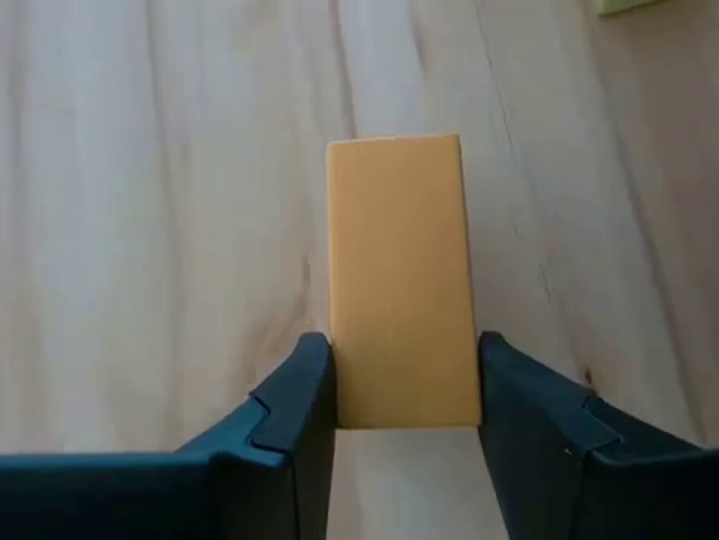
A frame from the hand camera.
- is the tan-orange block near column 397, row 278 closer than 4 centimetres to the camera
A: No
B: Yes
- A: No
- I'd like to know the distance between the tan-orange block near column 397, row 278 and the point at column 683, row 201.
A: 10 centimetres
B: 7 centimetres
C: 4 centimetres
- A: 10 centimetres
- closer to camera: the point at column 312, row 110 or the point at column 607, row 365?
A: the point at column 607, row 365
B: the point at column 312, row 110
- A: the point at column 607, row 365
